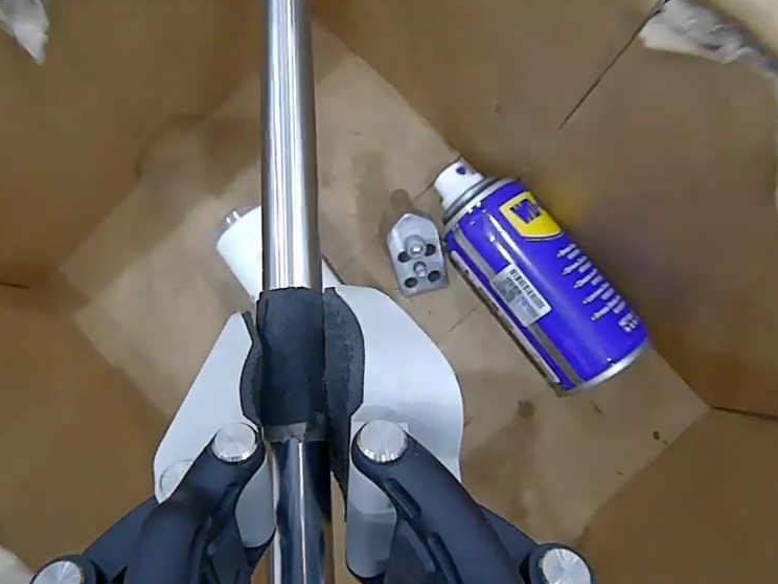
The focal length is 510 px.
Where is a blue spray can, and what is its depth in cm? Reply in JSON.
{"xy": [554, 301], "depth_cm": 20.7}
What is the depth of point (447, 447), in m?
0.090
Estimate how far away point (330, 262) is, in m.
0.261
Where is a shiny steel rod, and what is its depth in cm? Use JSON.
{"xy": [299, 463], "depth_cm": 11.5}
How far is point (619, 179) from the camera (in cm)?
16.3
